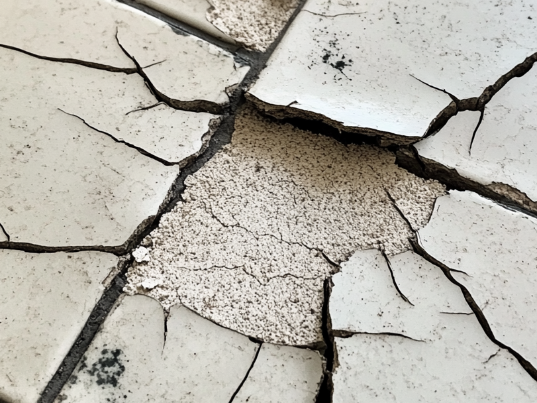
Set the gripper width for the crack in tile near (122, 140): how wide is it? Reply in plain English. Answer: About 0.2cm.
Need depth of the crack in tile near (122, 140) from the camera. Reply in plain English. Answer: It's 38.4cm away.
